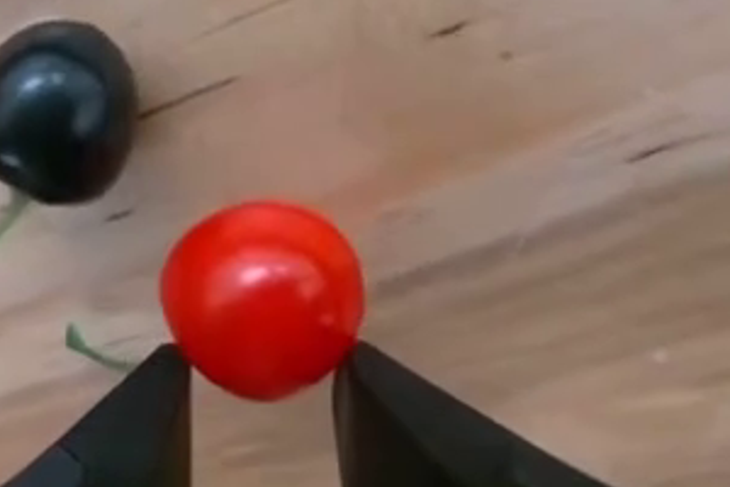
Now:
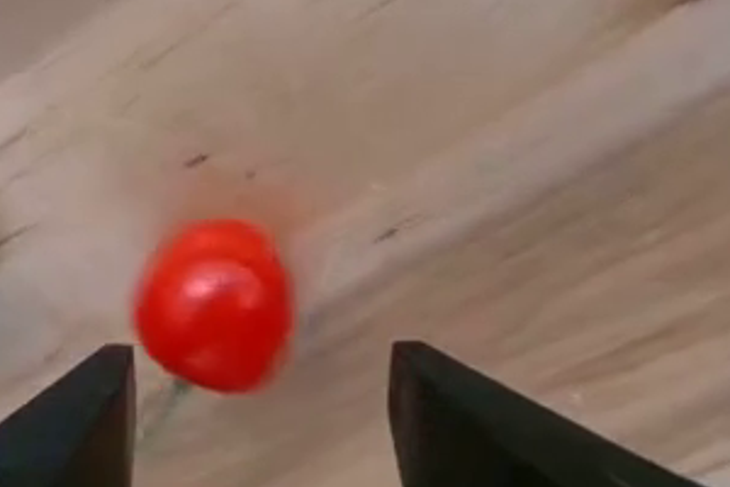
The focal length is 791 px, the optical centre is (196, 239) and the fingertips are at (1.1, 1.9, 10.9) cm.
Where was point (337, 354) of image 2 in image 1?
[555, 284]
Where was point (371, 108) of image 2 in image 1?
out of view
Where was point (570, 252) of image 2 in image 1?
out of view
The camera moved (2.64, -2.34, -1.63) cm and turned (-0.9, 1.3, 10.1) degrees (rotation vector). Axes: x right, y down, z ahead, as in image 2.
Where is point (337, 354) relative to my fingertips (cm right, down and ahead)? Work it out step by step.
Same point in image 1: (555, 284)
Lens distortion: small
Without the rotation = (555, 284) rotated by (0.9, -1.3, -10.1) degrees = (535, 210)
Disparity in x = 535 − 337 = 198 px
Pixels from centre = 535 − 196 = 339 px
Depth = (focal length × move right − pixels from centre × move ahead) ÷ disparity = (791 × 2.64 − 339 × (-1.63)) ÷ 198 = (2088.24 − (-552.57)) ÷ 198 = 2640.81 ÷ 198 = 13.3 cm
Right of the camera = (x − centre x) × depth ÷ focal length = (337 − 196) × 13.3 ÷ 791 = 2.4 cm
Down from the camera = (y − centre y) × depth ÷ focal length = (354 − 239) × 13.3 ÷ 791 = 1.9 cm
From the fingertips = (right, down, depth) − fingertips = (2.4, 1.9, 13.3) − (1.1, 1.9, 10.9) = (1.3, 0.0, 2.4) cm
If I closed now, would that point be between the fingertips? no
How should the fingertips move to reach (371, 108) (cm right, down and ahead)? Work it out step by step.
Same point in image 1: out of view, so can't triangulate
Estimated depth ≈ 11.7 cm
Right of the camera = (x − centre x) × depth ÷ focal length = (371 − 196) × 11.7 ÷ 791 = 2.6 cm
Down from the camera = (y − centre y) × depth ÷ focal length = (108 − 239) × 11.7 ÷ 791 = -1.9 cm
From the fingertips = (right, down, depth) − fingertips = (2.6, -1.9, 11.7) − (1.1, 1.9, 10.9) = (1.5, -3.8, 0.8) cm
If I closed now, would that point be between the fingertips? no
